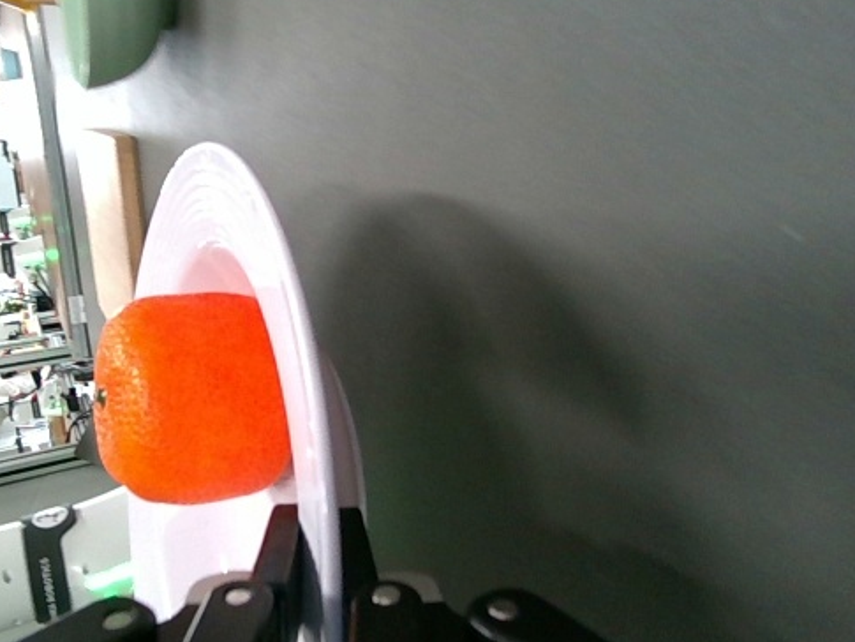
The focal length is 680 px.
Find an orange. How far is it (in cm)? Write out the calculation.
Pixel: (189, 413)
Edges: (175, 295), (201, 502)
Apparent span = √((201 − 175)² + (502 − 295)²) = 209 px
True span ≈ 6.2 cm
Distance from the camera = focal length × true span / apparent span = 680 × 6.2 / 209 = 20.2 cm
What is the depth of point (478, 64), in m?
0.17
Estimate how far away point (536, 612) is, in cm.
11.1
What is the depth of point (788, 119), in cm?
10.6
